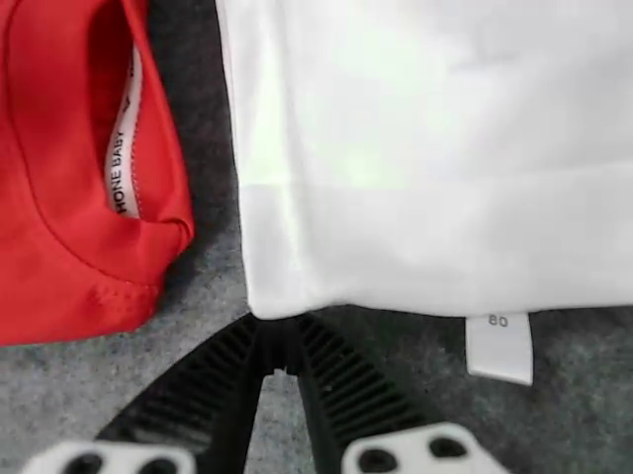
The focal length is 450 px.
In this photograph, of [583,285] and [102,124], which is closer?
[583,285]

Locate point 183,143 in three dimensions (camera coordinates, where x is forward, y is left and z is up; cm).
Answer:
(15.4, 4.2, 3.1)

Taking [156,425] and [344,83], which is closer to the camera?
[156,425]

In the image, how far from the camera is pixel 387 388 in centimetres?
9.3

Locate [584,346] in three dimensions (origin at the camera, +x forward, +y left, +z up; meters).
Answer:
(0.125, -0.077, -0.031)

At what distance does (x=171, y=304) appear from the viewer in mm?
148

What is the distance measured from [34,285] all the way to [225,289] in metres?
0.054

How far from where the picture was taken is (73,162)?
0.443 feet

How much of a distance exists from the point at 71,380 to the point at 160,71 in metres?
0.110

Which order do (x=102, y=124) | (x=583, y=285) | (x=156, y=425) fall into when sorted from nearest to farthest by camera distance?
(x=156, y=425), (x=583, y=285), (x=102, y=124)

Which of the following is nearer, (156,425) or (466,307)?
(156,425)

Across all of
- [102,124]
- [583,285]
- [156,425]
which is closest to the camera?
[156,425]

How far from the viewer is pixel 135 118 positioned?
0.142 metres

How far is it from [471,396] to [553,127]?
7.8 centimetres

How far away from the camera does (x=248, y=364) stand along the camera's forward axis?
101 millimetres

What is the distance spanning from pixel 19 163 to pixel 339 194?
95mm

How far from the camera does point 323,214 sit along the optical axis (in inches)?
4.96

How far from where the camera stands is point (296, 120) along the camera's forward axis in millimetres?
131

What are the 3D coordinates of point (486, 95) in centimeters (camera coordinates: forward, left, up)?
(12.3, -4.9, 3.8)

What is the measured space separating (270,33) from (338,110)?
36 millimetres

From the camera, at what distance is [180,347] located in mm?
145

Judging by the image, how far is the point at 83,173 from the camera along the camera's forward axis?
136 millimetres

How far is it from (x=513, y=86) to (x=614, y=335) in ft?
0.242
